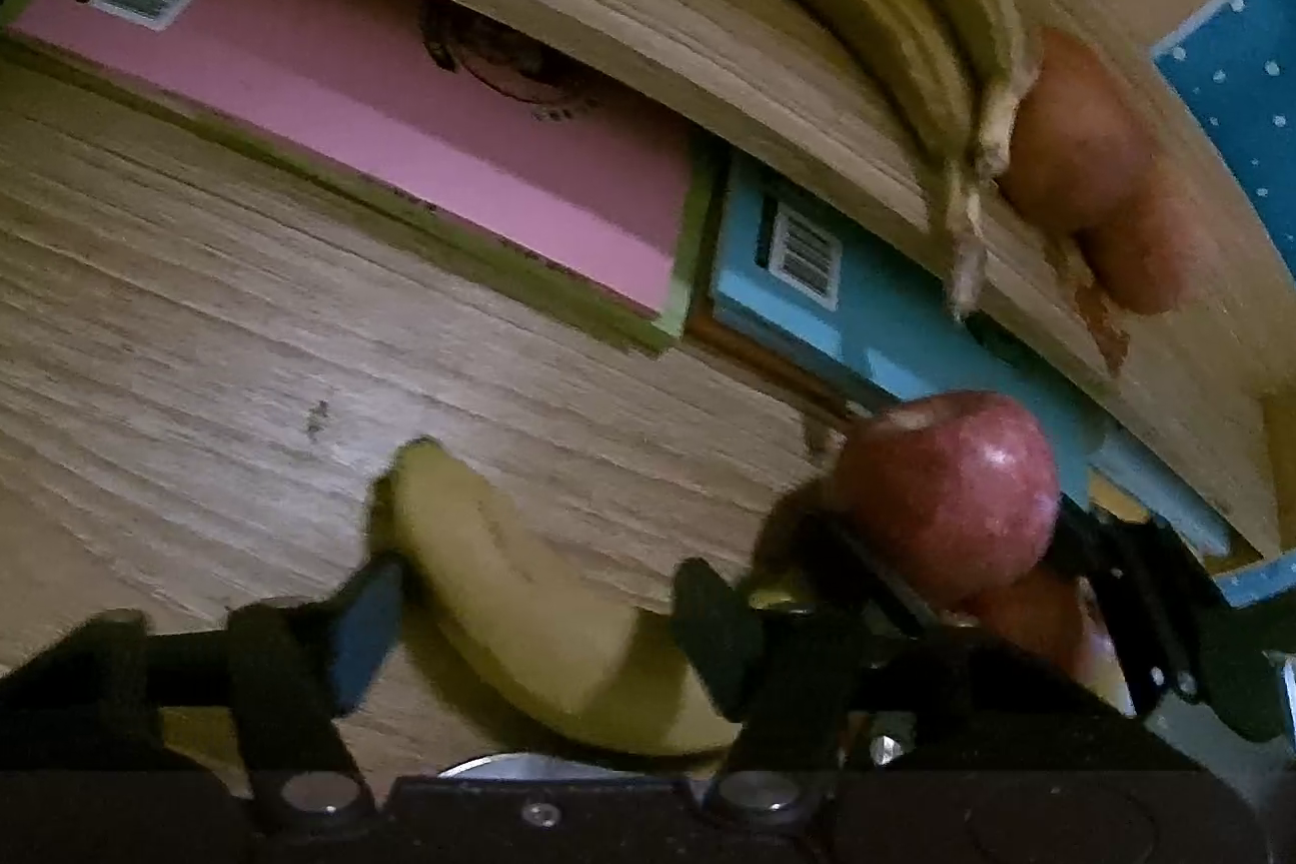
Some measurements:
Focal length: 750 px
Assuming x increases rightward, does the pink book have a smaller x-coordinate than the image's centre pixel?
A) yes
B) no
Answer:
A
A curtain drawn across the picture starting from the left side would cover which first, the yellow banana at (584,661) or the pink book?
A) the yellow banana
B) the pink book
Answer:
B
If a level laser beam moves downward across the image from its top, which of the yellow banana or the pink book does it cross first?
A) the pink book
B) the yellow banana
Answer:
A
